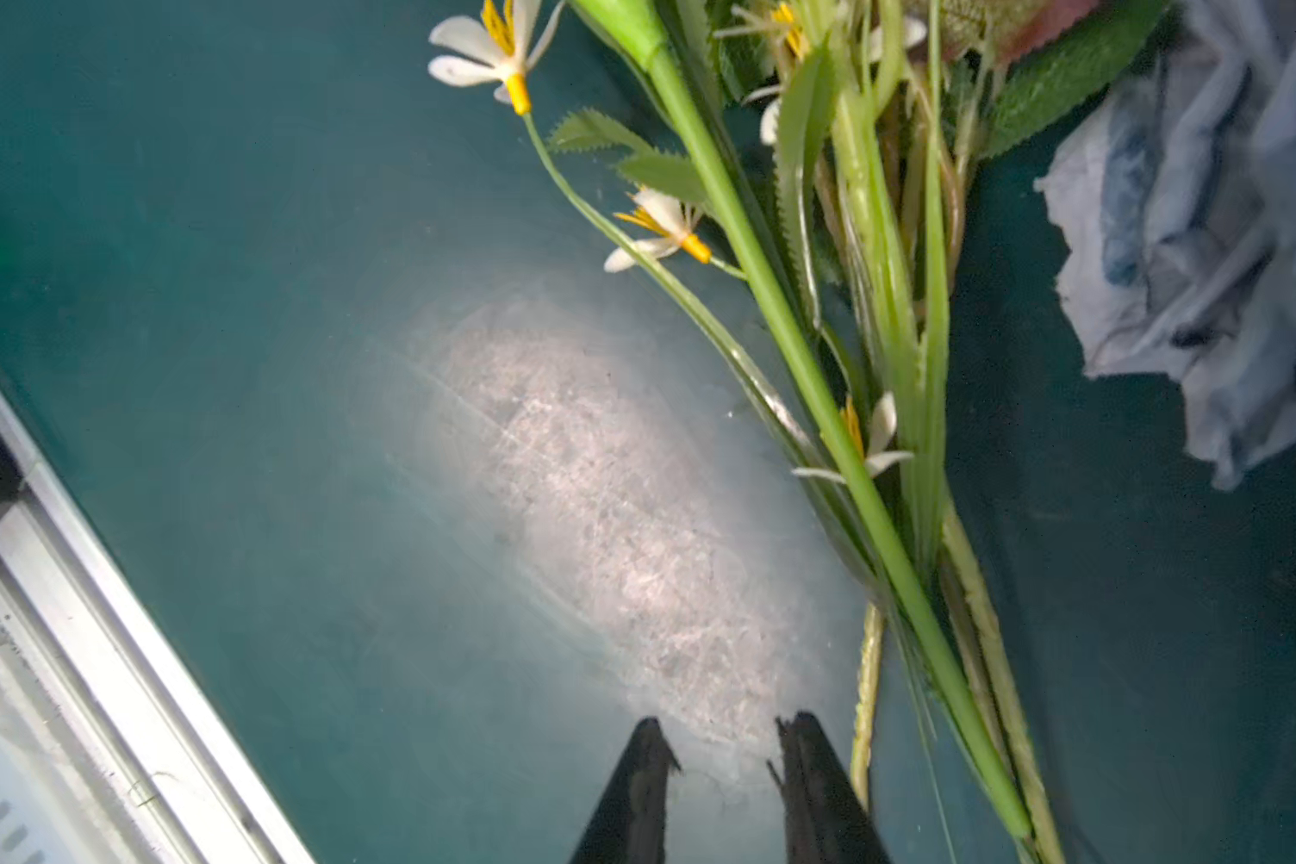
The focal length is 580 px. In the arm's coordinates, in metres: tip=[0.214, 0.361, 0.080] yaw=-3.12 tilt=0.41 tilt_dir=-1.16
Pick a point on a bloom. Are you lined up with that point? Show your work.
Bloom: pixel (492, 41)
Going straight down, the gripper lands at: (754, 612)
Offset right in the picture ≈ -0.068 m
Offset up in the picture ≈ 0.141 m
Picture right, in the arm's axes = (cos(yaw), sin(yaw)) = (cos(-3.12), sin(-3.12)) = (-1.000, -0.022)
Picture up, in the arm's axes = (-sin(yaw), cos(yaw)) = (0.022, -1.000)
Move = offset right × picture right + offset up × picture up = -0.068 × (-1.000, -0.022) + 0.141 × (0.022, -1.000) = (0.071, -0.140) m
Goal = tip + move = (0.214, 0.361) + (0.071, -0.140) = (0.285, 0.221) m
Distance to move = √(0.071² + (-0.140)²) = 0.157 m
Lined up (within 0.02 m)? 0.157 ≥ 0.02, so no
